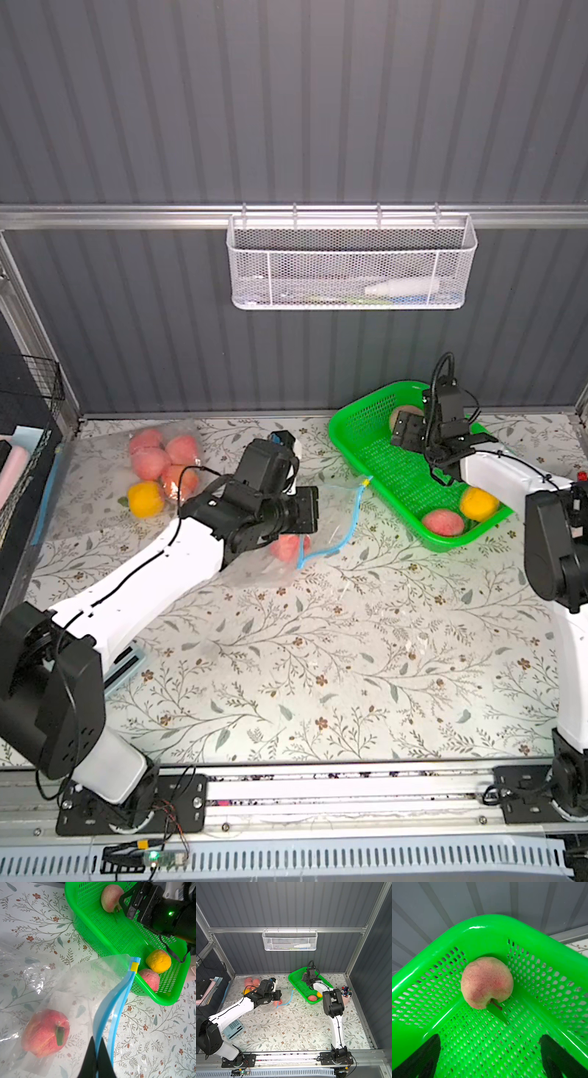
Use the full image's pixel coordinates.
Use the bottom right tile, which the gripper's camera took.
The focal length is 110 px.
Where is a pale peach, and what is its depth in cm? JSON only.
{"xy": [487, 982], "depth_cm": 13.0}
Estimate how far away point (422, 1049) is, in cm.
7.5
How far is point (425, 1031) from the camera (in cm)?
18.5
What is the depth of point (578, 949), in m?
0.195
